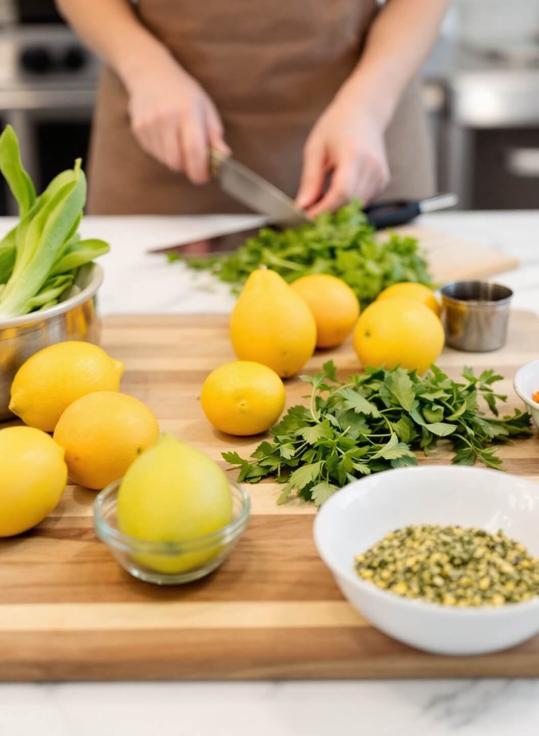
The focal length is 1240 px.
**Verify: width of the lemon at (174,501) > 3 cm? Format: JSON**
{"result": true}

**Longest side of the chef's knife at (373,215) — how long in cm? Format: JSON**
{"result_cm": 34.2}

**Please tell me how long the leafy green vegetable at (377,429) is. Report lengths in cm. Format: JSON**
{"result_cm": 21.5}

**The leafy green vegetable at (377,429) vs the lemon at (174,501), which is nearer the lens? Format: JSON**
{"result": "lemon"}

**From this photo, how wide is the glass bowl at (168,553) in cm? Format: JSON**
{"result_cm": 8.0}

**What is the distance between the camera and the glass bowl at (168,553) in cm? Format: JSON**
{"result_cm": 71.9}

